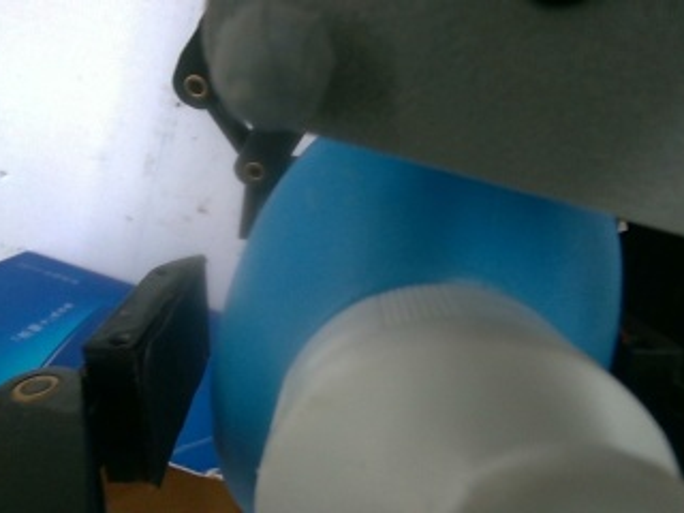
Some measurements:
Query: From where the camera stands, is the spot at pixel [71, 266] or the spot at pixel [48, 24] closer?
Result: The spot at pixel [48, 24]
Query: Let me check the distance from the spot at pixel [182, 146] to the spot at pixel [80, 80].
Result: 8.4 centimeters
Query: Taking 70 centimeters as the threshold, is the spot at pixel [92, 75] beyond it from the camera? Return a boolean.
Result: False
